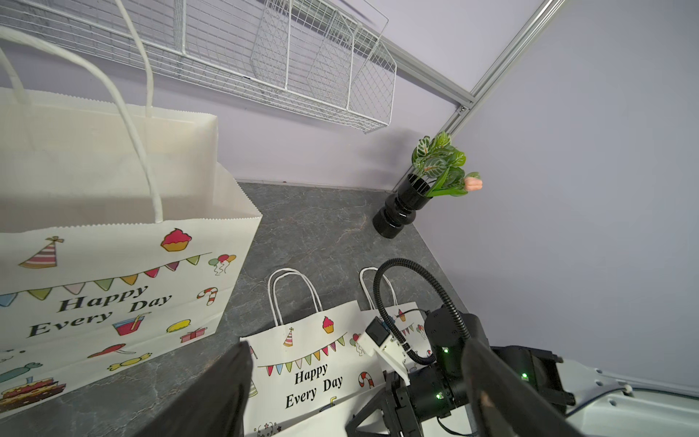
Operator: Which lies at a shorter distance from the camera: the potted plant at column 438, row 176 or the bag at column 311, row 370?
Robot: the bag
Operator: Measure the width of the black vase at column 406, row 201 from the image. I need it in centimetres.
Robot: 9.6 cm
Operator: What size is the black vase at column 406, row 201 along its longest edge? I need it in centimetres.
Robot: 19.5 cm
Operator: What is the depth value of the black vase at column 406, row 201? I need it in centimetres.
Robot: 69.0 cm
